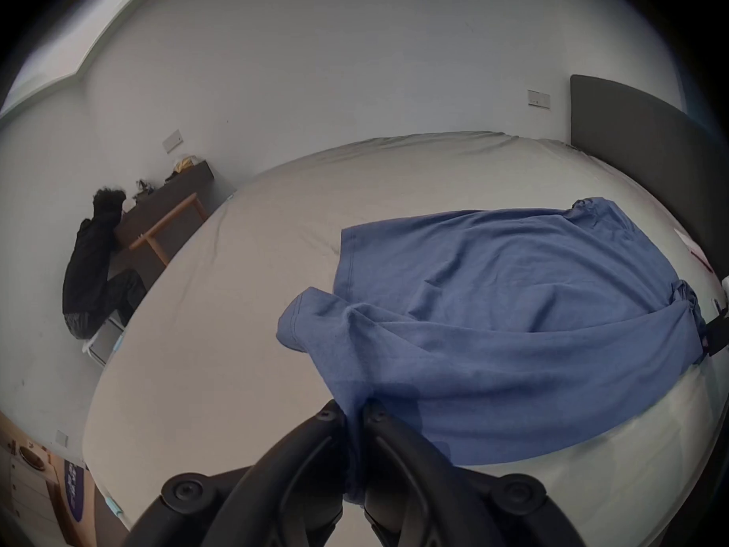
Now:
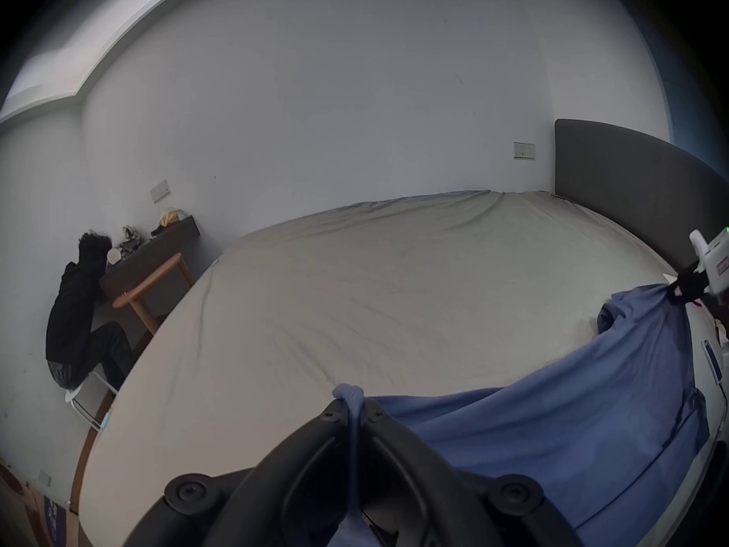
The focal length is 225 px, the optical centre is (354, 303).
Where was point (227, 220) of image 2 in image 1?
[241, 161]
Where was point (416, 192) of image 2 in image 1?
[429, 130]
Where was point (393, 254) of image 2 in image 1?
[403, 170]
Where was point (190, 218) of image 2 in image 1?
[203, 163]
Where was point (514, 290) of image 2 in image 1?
[520, 197]
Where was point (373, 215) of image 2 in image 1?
[386, 146]
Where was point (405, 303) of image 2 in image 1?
[413, 199]
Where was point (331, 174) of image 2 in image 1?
[343, 112]
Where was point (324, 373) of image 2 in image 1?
[334, 250]
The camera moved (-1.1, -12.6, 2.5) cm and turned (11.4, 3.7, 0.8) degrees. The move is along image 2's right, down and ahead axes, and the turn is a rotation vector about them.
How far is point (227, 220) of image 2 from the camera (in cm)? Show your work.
Match in image 1: (241, 161)
Lens distortion: too large to triangulate
Depth ≈ 112.3 cm
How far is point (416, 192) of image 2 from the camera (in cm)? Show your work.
Match in image 1: (429, 130)
Lens distortion: too large to triangulate
Depth ≈ 106.4 cm
